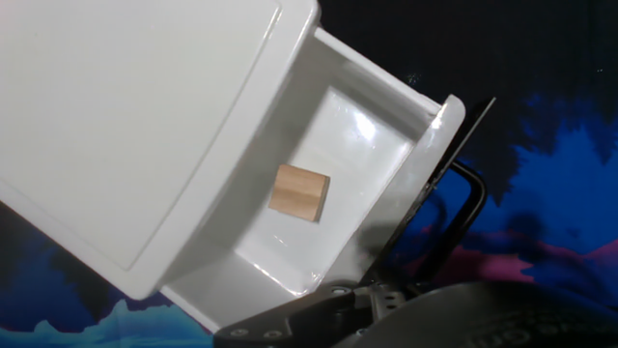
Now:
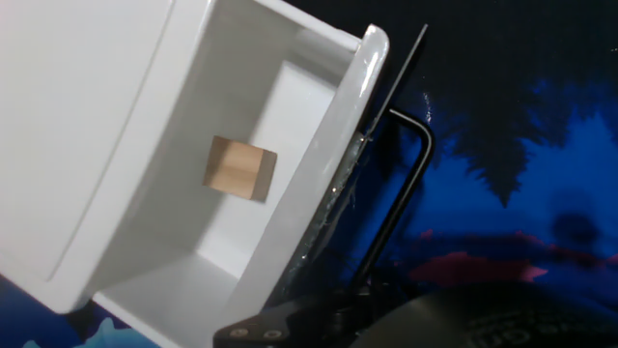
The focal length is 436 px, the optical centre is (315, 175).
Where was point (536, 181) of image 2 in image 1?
[526, 184]
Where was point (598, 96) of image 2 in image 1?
[584, 110]
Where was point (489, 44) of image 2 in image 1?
[490, 60]
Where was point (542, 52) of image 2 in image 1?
[536, 69]
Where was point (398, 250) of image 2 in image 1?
[400, 243]
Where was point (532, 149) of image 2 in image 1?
[524, 155]
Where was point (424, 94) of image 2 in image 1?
hidden
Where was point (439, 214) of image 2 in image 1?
[439, 211]
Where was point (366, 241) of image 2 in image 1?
hidden
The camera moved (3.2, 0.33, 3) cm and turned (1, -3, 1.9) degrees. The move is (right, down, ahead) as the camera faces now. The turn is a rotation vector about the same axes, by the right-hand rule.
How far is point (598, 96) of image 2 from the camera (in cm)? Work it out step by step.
Match in image 1: (584, 110)
Lens distortion: small
With the camera's turn undone = (584, 110) rotated by (-1, 3, -1.9) degrees = (614, 106)
Parallax in x = 614 - 598 = 16 px
Pixels from centre = 614 - 315 = 299 px
Depth = (focal length · move right - pixels from centre · move ahead) / parallax = (436 · 3.2 - 299 · 3) / 16 = (1395.2 - 897) / 16 = 498.2 / 16 = 31.1 cm
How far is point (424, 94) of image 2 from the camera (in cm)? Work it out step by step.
Match in image 1: hidden, so can't triangulate
Estimated depth ≈ 34.9 cm
